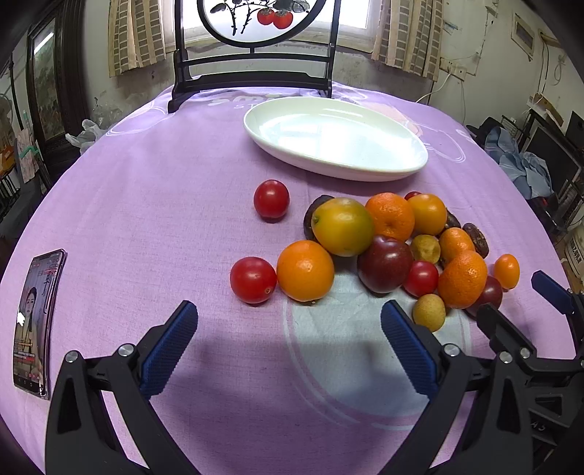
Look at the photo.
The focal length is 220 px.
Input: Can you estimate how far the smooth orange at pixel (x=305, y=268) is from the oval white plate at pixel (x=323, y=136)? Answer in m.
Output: 0.238 m
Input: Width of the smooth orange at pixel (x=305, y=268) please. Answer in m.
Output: 0.035 m
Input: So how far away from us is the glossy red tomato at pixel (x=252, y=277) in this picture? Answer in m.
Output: 0.131 m
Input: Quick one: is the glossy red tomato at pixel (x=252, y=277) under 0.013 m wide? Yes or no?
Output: No
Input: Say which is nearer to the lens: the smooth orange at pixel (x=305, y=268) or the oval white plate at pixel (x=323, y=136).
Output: The smooth orange
